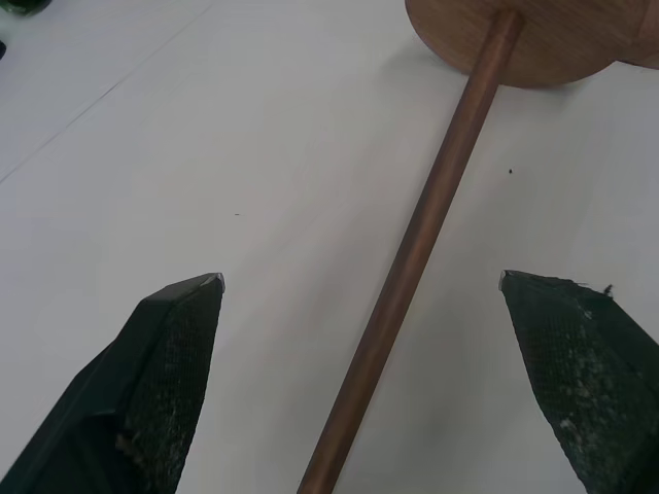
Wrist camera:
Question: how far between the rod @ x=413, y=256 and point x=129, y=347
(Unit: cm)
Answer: 10.0cm

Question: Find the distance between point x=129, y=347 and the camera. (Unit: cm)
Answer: 6.5cm

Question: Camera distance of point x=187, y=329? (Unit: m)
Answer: 0.079m

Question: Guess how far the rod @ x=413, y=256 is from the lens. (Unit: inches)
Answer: 5.6in

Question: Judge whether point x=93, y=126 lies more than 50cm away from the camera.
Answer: no

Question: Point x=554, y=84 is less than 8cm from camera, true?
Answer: no

